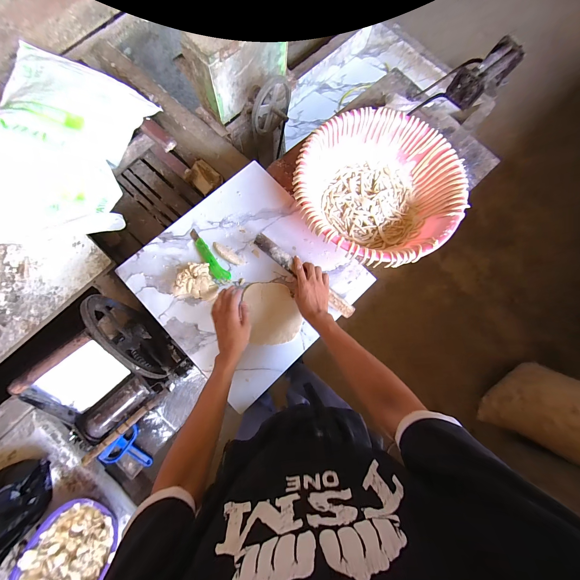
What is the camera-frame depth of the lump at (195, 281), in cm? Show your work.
Opposite edges: (172, 286), (218, 286)
Physical size parallel to the image plane ≈ 11.8 cm
Size in pixels = 218 - 172 = 46 px
Focal length ≈ 250 px
Distance = focal length * physical size / size in pixels = 250 * 11.8 / 46 = 64.1 cm
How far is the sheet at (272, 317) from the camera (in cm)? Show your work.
Opposite edges: (271, 282), (271, 345)
Physical size parallel to the image plane ≈ 16.5 cm
Size in pixels = 345 - 282 = 63 px
Distance = focal length * physical size / size in pixels = 250 * 16.5 / 63 = 65.5 cm
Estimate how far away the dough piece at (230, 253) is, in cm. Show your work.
Opposite edges: (213, 243), (243, 264)
Physical size parallel to the image plane ≈ 10.0 cm
Size in pixels = sqrt((243 - 213)^2 + (264 - 243)^2) = 37 px
Distance = focal length * physical size / size in pixels = 250 * 10.0 / 37 = 67.6 cm
